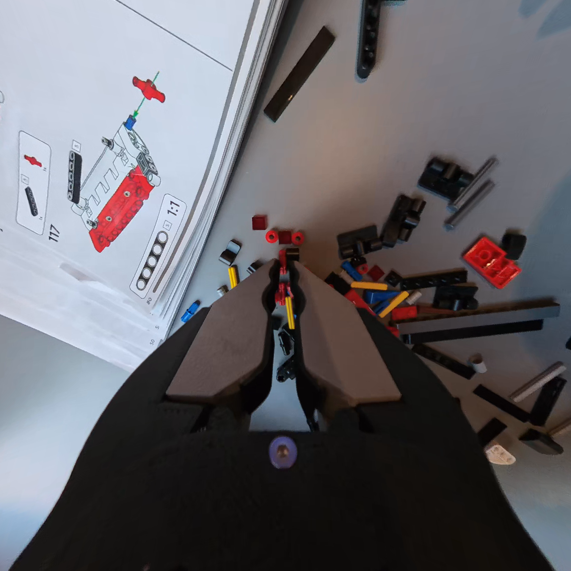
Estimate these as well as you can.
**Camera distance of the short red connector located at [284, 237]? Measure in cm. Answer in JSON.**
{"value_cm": 14.8}

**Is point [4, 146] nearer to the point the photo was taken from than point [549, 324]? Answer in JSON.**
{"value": true}

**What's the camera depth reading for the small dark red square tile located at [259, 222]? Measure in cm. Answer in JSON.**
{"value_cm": 14.6}

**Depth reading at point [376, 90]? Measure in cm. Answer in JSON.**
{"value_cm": 12.9}

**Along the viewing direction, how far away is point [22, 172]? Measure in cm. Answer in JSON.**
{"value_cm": 13.7}

